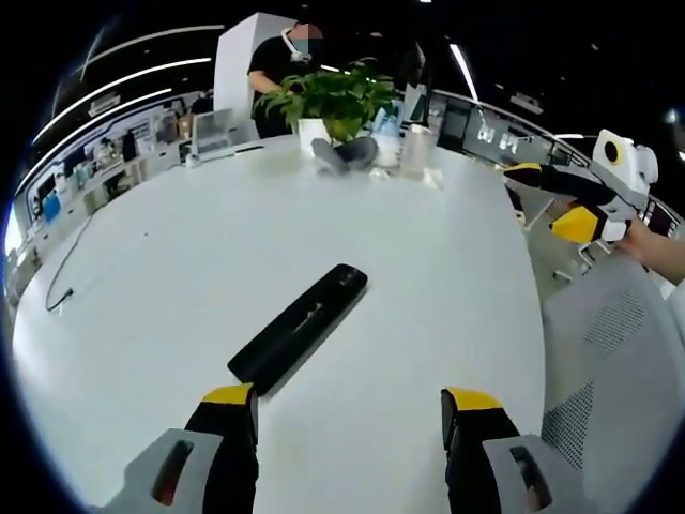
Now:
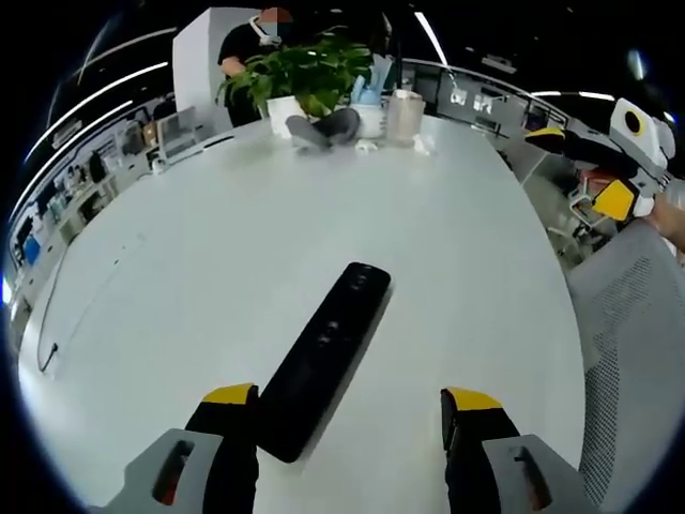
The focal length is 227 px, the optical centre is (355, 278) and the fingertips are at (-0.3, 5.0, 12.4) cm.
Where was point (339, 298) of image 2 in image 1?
[324, 289]
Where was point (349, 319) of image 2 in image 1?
[328, 306]
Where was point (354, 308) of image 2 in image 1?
[333, 298]
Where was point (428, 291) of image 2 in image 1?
[399, 297]
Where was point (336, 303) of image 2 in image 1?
[320, 292]
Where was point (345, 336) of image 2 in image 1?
[320, 317]
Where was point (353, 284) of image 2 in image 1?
[341, 280]
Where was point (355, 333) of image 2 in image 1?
[326, 320]
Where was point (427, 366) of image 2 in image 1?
[385, 362]
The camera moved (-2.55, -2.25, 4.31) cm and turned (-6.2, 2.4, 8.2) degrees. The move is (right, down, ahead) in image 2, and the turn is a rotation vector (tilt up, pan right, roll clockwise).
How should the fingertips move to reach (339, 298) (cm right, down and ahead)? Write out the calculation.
Same point in image 1: (324, 289)
Lens distortion: small
Without the rotation = (324, 289) rotated by (6.2, -2.4, -8.2) degrees = (314, 270)
Parallax in y = 270 - 298 = -28 px
Pixels from centre = 270 - 278 = -8 px
Depth = (focal length * move down - pixels from centre * move ahead) / parallax = (227 * (-2.25) - (-8) * 4.31) / (-28) = (-510.75 - (-34.48)) / (-28) = -476.27 / (-28) = 17.0 cm
Right of the camera = (x - centre x) * depth / focal length = (339 - 355) * 17.0 / 227 = -1.2 cm
Down from the camera = (y - centre y) * depth / focal length = (298 - 278) * 17.0 / 227 = 1.5 cm
Offset = (right, down, depth) - fingertips = (-1.2, 1.5, 17.0) - (-0.3, 5.0, 12.4) = (-0.9, -3.5, 4.6) cm
Between the fingers? no
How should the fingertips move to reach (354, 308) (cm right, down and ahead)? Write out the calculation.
Same point in image 1: (333, 298)
Lens distortion: small
Without the rotation = (333, 298) rotated by (6.2, -2.4, -8.2) degrees = (325, 277)
Parallax in y = 277 - 308 = -31 px
Pixels from centre = 277 - 278 = -1 px
Depth = (focal length * move down - pixels from centre * move ahead) / parallax = (227 * (-2.25) - (-1) * 4.31) / (-31) = (-510.75 - (-4.31)) / (-31) = -506.44 / (-31) = 16.3 cm
Right of the camera = (x - centre x) * depth / focal length = (354 - 355) * 16.3 / 227 = -0.1 cm
Down from the camera = (y - centre y) * depth / focal length = (308 - 278) * 16.3 / 227 = 2.2 cm
Offset = (right, down, depth) - fingertips = (-0.1, 2.2, 16.3) - (-0.3, 5.0, 12.4) = (0.2, -2.8, 3.9) cm
Between the fingers? no
